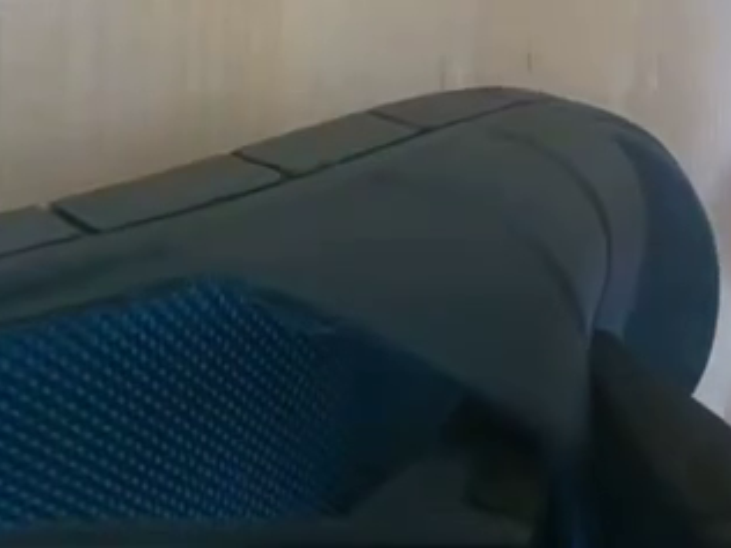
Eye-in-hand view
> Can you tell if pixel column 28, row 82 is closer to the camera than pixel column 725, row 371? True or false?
True
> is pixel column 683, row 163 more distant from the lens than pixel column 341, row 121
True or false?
True
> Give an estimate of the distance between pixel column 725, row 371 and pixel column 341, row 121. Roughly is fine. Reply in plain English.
156 millimeters or so.
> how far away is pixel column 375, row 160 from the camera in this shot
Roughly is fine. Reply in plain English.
I'd estimate 130 millimeters.
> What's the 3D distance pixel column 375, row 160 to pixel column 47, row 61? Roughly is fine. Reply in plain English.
I'd say 57 millimeters.
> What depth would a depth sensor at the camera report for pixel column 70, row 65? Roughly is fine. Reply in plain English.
Around 136 millimeters.
